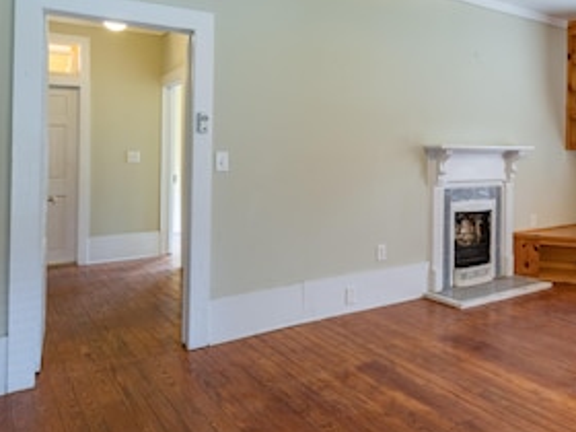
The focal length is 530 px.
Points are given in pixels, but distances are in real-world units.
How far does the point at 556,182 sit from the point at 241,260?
3548 mm

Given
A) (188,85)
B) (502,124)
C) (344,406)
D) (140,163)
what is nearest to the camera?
(344,406)

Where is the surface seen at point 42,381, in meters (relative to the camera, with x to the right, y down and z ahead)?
(-1.26, 0.85, 3.33)

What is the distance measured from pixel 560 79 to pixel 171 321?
442cm

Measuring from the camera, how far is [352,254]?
4147 millimetres

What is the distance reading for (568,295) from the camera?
4433 mm

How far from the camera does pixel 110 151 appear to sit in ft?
20.4

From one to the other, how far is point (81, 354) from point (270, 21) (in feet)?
7.89

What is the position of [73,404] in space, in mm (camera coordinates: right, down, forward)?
(-1006, 890, 3043)

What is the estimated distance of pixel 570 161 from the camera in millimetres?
5343

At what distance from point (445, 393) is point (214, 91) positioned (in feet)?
7.37

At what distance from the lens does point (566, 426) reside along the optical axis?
7.93 ft

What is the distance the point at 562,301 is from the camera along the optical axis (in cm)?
426

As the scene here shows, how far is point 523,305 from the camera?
420cm

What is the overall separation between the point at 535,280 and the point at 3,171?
4.19 meters

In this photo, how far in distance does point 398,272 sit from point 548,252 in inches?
68.5

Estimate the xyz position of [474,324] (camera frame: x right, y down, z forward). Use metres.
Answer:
(1.37, 0.77, 3.82)

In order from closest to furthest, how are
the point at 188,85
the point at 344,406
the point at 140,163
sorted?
the point at 344,406 < the point at 188,85 < the point at 140,163

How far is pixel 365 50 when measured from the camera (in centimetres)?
396

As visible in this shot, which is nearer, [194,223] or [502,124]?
[194,223]

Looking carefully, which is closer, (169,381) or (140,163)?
(169,381)

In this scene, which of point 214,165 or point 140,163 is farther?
point 140,163

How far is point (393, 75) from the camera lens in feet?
13.5
